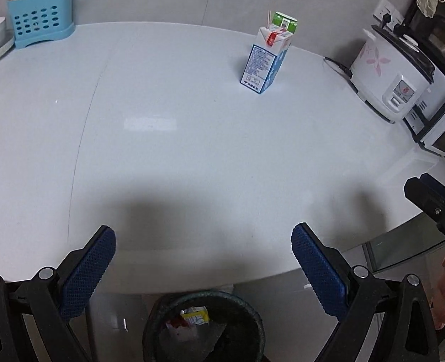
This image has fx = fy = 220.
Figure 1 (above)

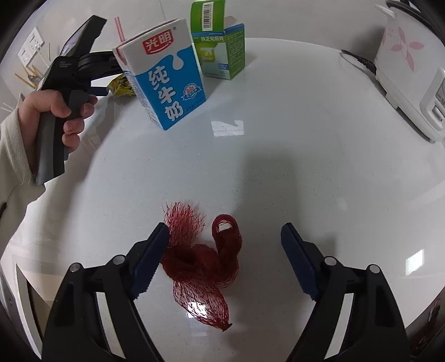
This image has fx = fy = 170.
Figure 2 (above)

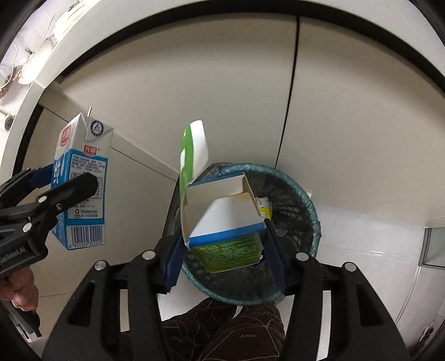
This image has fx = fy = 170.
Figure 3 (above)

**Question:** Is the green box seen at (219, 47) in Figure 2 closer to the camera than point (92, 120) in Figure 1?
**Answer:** Yes

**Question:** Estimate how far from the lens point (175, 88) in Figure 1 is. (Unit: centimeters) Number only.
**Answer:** 29.1

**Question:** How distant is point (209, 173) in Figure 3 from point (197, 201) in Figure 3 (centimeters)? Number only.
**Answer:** 21.5

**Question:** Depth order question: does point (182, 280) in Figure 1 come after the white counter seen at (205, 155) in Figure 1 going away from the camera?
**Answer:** No

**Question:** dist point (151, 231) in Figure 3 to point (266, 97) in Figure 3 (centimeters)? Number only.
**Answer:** 72.6

